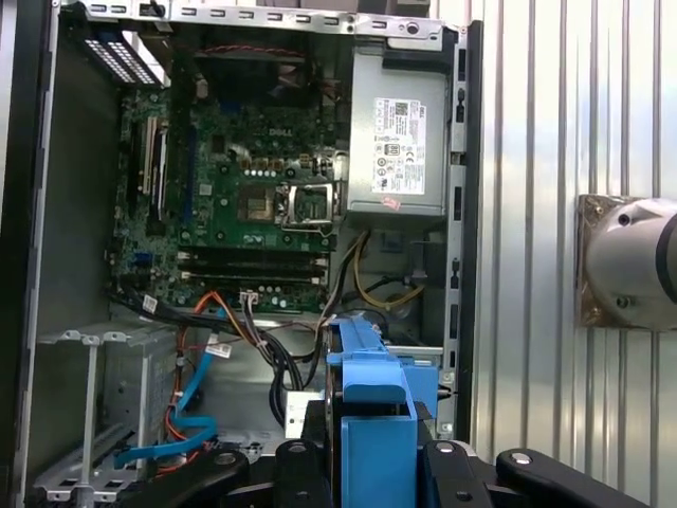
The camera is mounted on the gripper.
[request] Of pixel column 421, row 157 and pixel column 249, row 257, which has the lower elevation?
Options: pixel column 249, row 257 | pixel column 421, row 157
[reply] pixel column 249, row 257
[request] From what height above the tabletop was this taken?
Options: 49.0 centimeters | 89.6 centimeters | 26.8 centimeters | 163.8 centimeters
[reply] 49.0 centimeters
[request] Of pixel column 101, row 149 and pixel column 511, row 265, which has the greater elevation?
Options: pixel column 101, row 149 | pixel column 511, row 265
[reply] pixel column 101, row 149
